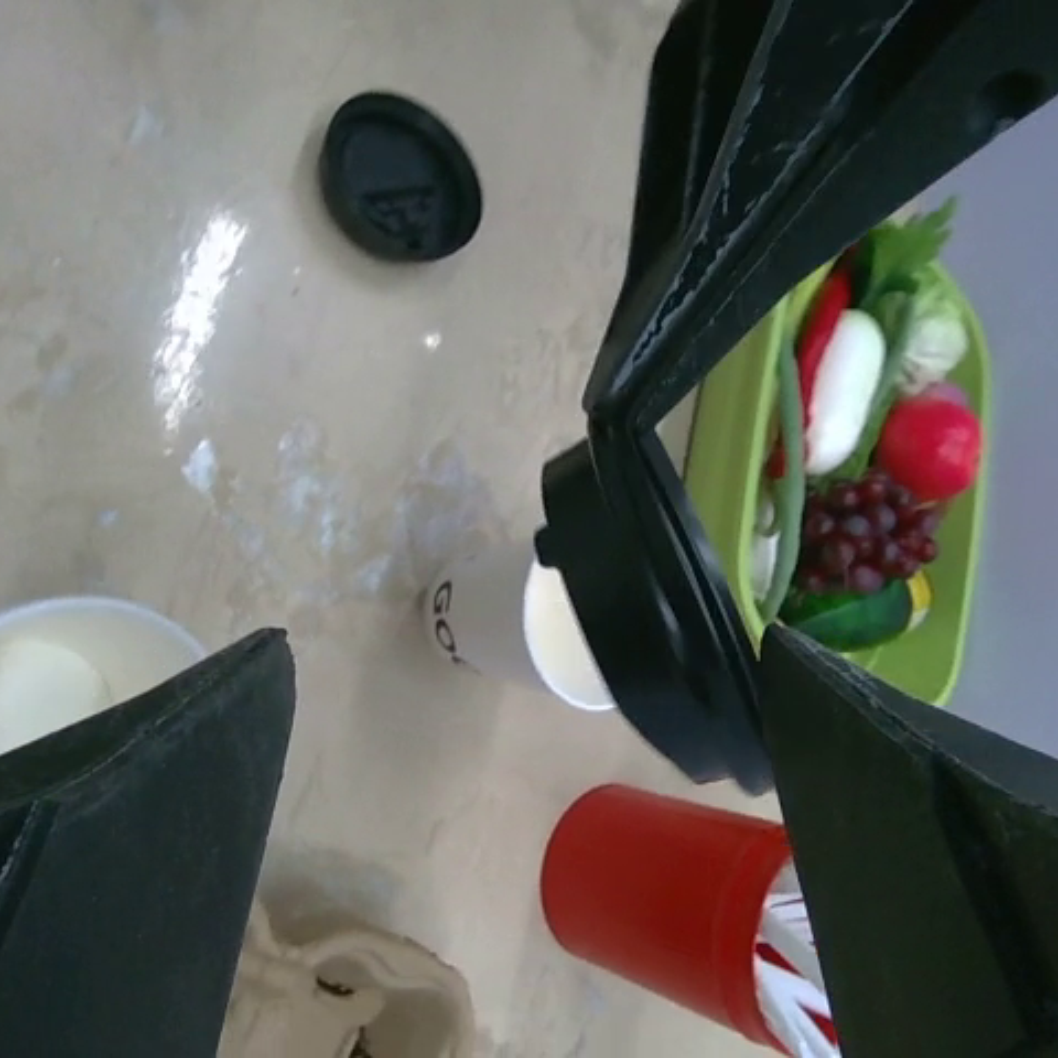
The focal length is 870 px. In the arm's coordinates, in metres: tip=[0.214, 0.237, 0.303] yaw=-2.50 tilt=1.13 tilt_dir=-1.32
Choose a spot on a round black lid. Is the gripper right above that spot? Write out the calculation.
Round black lid: at (400, 186)
Where the gripper would land: (109, 641)
Offset right in the image ~ 0.126 m
Offset up in the image ~ 0.243 m
Image right, in the arm's axes = (cos(yaw), sin(yaw)) = (cos(-2.50), sin(-2.50)) = (-0.801, -0.598)
Image up, in the arm's axes = (-sin(yaw), cos(yaw)) = (0.598, -0.801)
Move = offset right * image right + offset up * image up = 0.126 * (-0.801, -0.598) + 0.243 * (0.598, -0.801) = (0.044, -0.270) m
New position = tip + move = (0.214, 0.237) + (0.044, -0.270) = (0.258, -0.033) m
Distance to move = sqrt(0.044**2 + (-0.270)**2) = 0.274 m
Lined up (within 0.02 m)? 0.274 >= 0.02, so no
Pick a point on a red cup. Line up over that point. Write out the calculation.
Red cup: at (655, 882)
Where the gripper would land: (109, 641)
Offset right in the image ~ 0.245 m
Offset up in the image ~ -0.122 m
Image right, in the arm's axes = (cos(yaw), sin(yaw)) = (cos(-2.50), sin(-2.50)) = (-0.801, -0.598)
Image up, in the arm's axes = (-sin(yaw), cos(yaw)) = (0.598, -0.801)
Move = offset right * image right + offset up * image up = 0.245 * (-0.801, -0.598) + (-0.122) * (0.598, -0.801) = (-0.269, -0.049) m
New position = tip + move = (0.214, 0.237) + (-0.269, -0.049) = (-0.055, 0.188) m
Distance to move = sqrt((-0.269)**2 + (-0.049)**2) = 0.273 m
Lined up already (within 0.02 m)? 0.273 >= 0.02, so no
